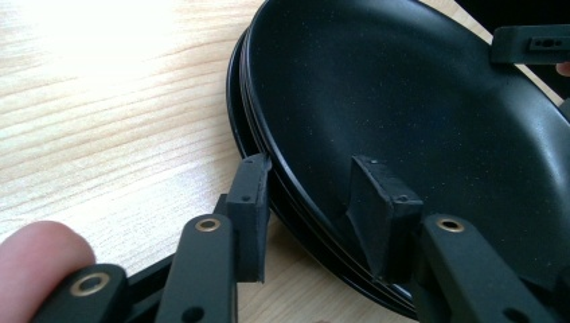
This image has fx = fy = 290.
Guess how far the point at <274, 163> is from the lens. 3.8 inches.
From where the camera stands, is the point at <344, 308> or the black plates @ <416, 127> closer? The point at <344, 308>.
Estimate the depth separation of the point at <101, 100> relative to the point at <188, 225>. 2.8 inches.
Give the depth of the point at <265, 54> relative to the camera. 5.5 inches.
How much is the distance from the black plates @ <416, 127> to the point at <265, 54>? 4.1 inches.
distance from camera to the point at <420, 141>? 6.9 inches.
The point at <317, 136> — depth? 5.5 inches.
